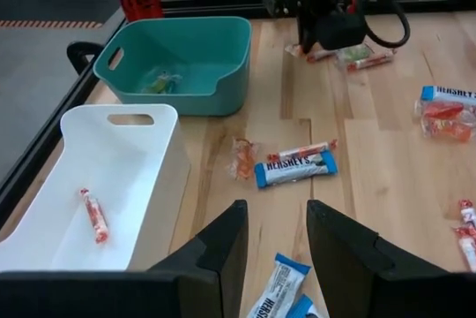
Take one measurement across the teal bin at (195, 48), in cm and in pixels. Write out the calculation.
Real span ≈ 20.8 cm
Edges: (93, 66), (249, 66)
Apparent span = 249 − 93 = 156 px
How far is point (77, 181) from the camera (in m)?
0.334
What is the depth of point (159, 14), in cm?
51.2
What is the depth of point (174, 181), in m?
0.303
